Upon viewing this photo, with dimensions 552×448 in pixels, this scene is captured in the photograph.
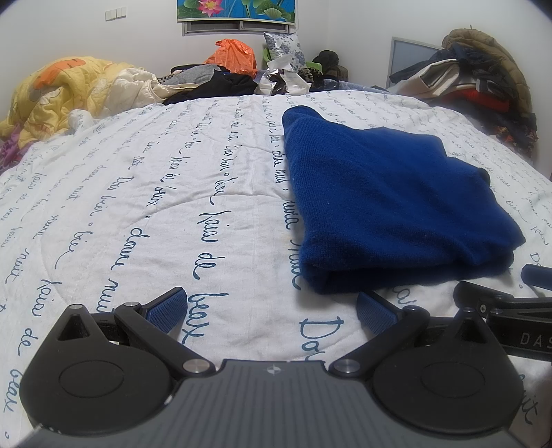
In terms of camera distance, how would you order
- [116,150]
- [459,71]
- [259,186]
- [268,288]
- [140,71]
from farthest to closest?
[459,71], [140,71], [116,150], [259,186], [268,288]

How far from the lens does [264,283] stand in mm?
158

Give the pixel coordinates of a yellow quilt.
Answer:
[52, 93]

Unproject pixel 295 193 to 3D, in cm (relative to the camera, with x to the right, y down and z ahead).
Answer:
(1.6, -2.5, 17.7)

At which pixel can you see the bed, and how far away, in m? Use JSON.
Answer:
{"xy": [138, 193], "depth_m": 0.243}

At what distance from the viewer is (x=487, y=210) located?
16.9 centimetres

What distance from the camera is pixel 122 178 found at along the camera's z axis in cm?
27.3

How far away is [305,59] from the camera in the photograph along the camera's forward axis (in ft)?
7.554

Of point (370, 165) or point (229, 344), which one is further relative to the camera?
point (370, 165)

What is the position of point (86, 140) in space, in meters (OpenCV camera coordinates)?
(-0.382, -0.184, 0.402)

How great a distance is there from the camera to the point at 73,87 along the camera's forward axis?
0.540 metres

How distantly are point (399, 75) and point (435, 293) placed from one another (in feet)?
7.350

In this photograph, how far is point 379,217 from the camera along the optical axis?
16.3 centimetres

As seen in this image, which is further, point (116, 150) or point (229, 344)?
point (116, 150)

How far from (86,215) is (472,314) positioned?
0.999 feet

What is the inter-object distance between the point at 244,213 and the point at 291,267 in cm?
7.0

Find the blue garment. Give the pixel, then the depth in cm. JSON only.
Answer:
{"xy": [390, 203], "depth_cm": 17.8}

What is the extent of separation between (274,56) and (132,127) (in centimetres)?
212.2

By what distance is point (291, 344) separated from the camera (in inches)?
4.96

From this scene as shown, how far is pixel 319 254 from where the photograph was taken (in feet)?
0.445

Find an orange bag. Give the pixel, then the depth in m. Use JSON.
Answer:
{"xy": [233, 57], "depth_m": 1.257}
